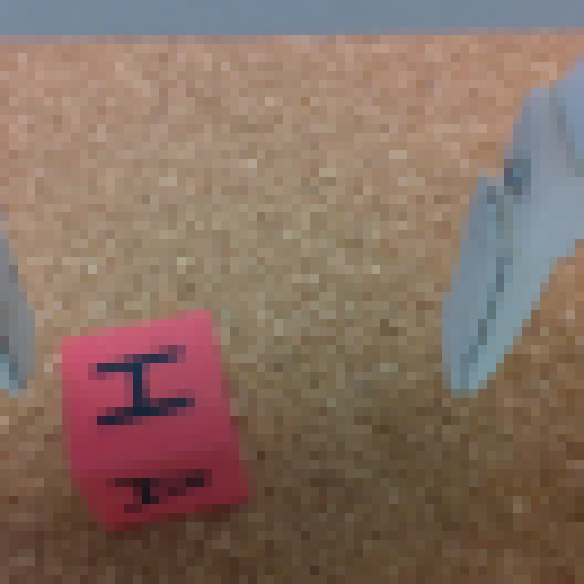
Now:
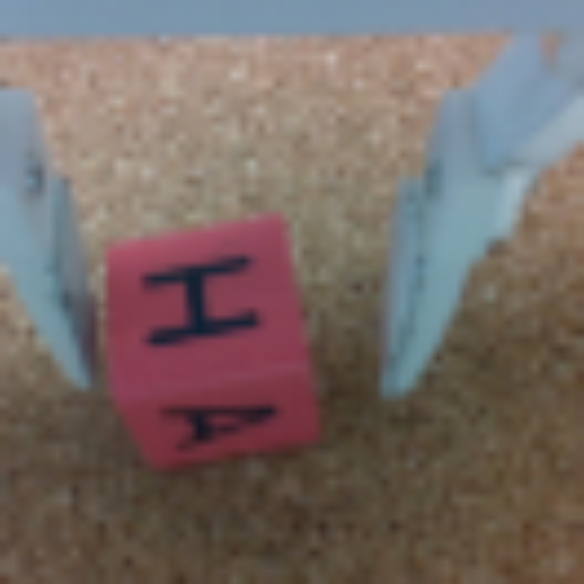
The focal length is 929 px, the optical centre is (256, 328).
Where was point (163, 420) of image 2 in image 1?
[112, 488]
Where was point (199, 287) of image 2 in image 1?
[140, 374]
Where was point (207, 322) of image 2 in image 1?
[147, 405]
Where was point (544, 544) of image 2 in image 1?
[437, 581]
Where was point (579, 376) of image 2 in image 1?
[466, 436]
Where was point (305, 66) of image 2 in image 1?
[232, 169]
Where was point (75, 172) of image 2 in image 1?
[31, 266]
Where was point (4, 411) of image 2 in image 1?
out of view
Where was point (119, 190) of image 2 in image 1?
[71, 282]
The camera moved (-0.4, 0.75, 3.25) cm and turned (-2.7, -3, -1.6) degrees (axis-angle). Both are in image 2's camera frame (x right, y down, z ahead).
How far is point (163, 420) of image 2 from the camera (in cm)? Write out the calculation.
Match in image 1: (112, 488)
Lens distortion: small
Corrected for the turn = (112, 488) rotated by (2.7, 3, 1.6) degrees = (159, 439)
Disparity in y = 439 - 420 = 19 px
Pixels from centre = 439 - 328 = 111 px
Depth = (focal length * move down - pixels from centre * move ahead) / disparity = (929 * 0.75 - 111 * 3.25) / 19 = (696.75 - 360.75) / 19 = 336 / 19 = 17.7 cm
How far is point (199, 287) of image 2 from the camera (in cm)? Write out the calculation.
Match in image 1: (140, 374)
Lens distortion: small
Corrected for the turn = (140, 374) rotated by (2.7, 3, 1.6) degrees = (189, 327)
Disparity in y = 327 - 287 = 40 px
Pixels from centre = 327 - 328 = -1 px
Depth = (focal length * move down - pixels from centre * move ahead) / disparity = (929 * 0.75 - (-1) * 3.25) / 40 = (696.75 - (-3.25)) / 40 = 700 / 40 = 17.5 cm
